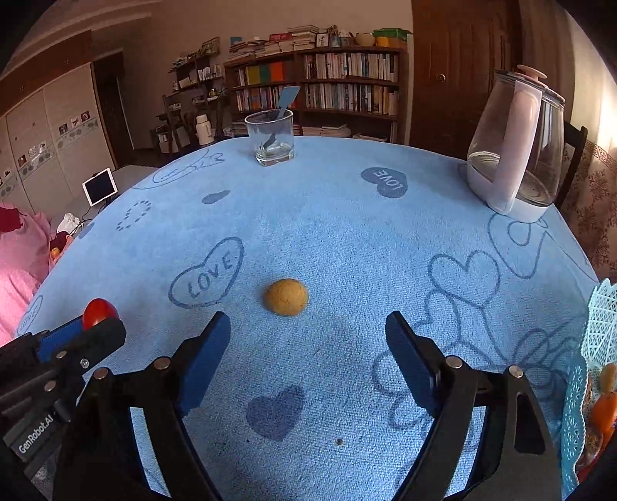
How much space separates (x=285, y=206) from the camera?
0.818 feet

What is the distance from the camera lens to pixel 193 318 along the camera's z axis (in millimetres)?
161

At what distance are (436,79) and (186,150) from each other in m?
2.067

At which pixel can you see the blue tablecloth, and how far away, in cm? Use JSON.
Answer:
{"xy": [347, 231], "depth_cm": 21.4}

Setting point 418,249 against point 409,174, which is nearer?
point 418,249

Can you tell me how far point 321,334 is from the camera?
5.81 inches

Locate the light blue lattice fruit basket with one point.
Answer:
(596, 347)

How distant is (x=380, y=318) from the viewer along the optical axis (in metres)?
0.151

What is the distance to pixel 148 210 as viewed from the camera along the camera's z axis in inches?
10.62

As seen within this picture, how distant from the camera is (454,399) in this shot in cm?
4.9

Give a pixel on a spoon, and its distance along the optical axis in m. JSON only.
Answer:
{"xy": [275, 137], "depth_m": 0.318}

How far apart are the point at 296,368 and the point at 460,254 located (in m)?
0.167

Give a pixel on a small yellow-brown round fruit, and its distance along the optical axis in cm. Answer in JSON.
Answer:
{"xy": [285, 297], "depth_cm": 14.9}

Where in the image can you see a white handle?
(517, 154)

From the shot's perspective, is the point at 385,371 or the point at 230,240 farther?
the point at 230,240

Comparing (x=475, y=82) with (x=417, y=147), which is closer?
(x=475, y=82)

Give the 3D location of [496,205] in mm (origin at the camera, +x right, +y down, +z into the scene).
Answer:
(237, -59, 221)

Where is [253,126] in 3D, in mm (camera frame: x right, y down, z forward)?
(-75, -180, 301)

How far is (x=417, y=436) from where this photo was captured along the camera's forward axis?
0.300ft

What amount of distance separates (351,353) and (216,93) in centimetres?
298.8

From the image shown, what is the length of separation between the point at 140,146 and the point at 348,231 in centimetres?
514.7

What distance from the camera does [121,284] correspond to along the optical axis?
185 millimetres
